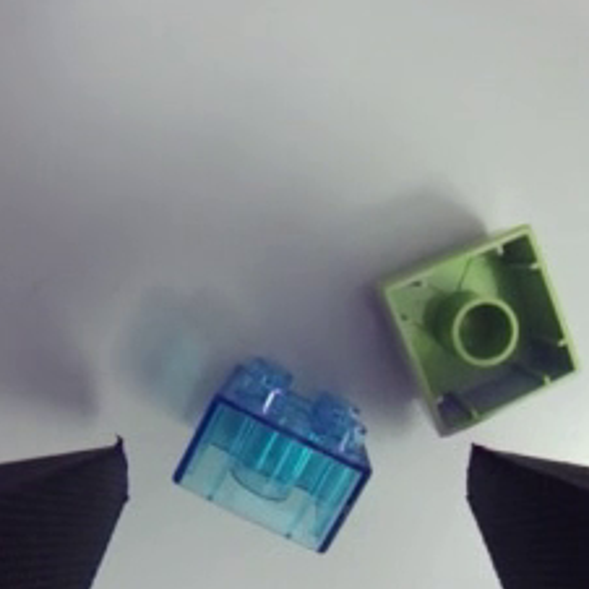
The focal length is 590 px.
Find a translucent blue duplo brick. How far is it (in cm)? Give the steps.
Pixel: (272, 465)
Opposite edges: (207, 415), (361, 492)
Size in pixels = sqrt((361 - 207)**2 + (492 - 415)**2) = 172 px
Real size ~ 3.1 cm
Depth = focal length * real size / size in pixels = 590 * 3.1 / 172 = 10.6 cm
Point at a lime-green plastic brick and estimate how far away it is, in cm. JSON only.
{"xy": [470, 303], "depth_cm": 10.8}
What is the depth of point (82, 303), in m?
0.131
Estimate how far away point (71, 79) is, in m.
0.127
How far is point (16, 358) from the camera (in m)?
0.132
